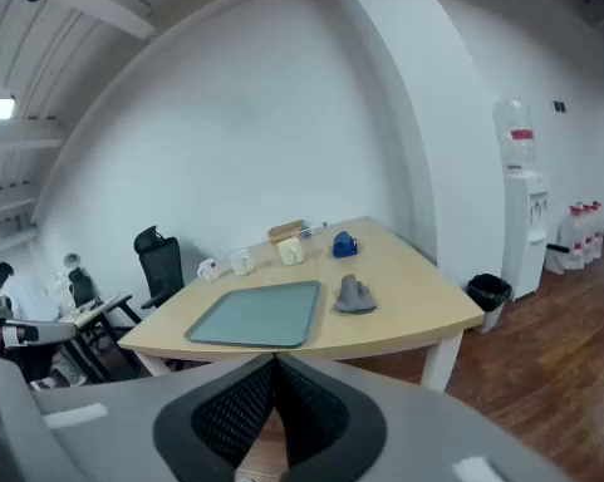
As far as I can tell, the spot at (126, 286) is 163 cm from the camera.
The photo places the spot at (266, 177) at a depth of 121 cm.
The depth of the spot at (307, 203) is 124 cm.
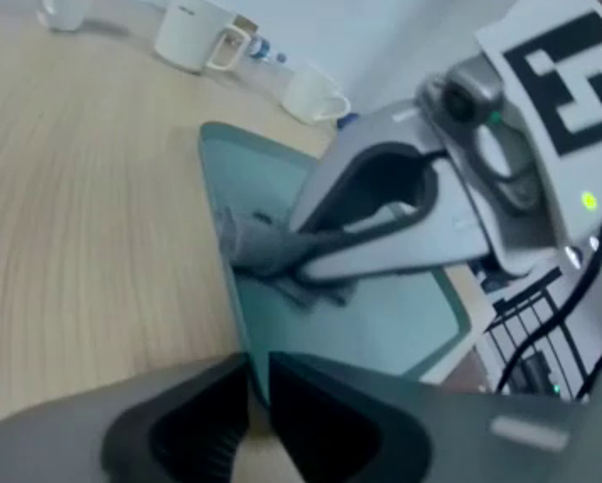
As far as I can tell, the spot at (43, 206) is 8 cm from the camera.
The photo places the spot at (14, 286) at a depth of 6 cm.
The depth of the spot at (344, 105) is 41 cm.
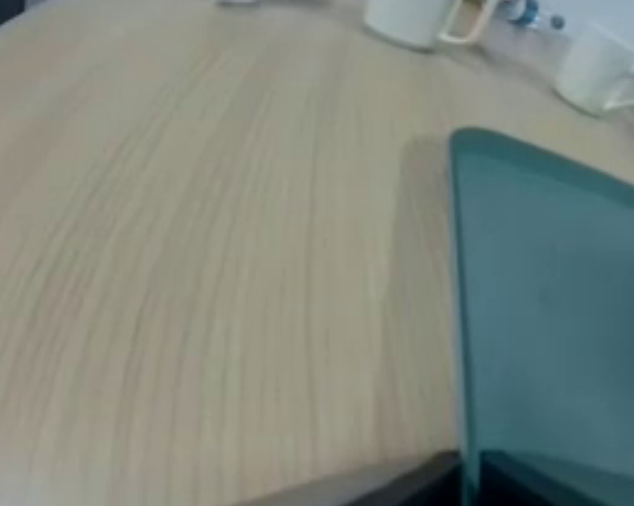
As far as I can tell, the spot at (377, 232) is 16 cm from the camera.
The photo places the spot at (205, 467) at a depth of 9 cm.
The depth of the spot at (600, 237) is 18 cm.
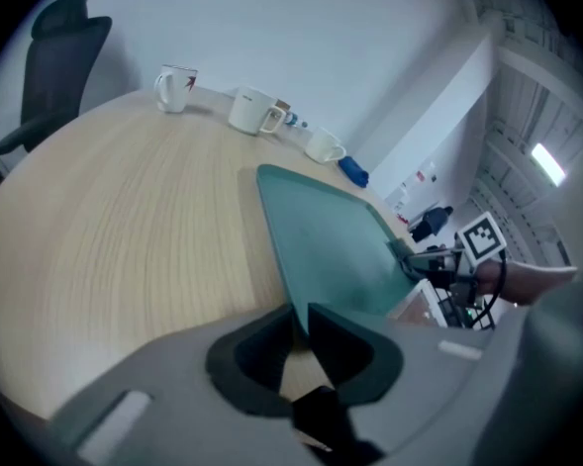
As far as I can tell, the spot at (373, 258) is 23 cm from the camera.
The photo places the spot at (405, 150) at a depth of 89 cm.
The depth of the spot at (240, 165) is 20 cm.
